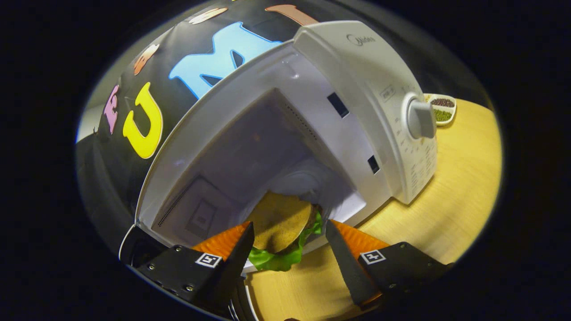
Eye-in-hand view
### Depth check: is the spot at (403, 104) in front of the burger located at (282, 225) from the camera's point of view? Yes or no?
Yes

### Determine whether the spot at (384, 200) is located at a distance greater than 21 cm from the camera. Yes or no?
No

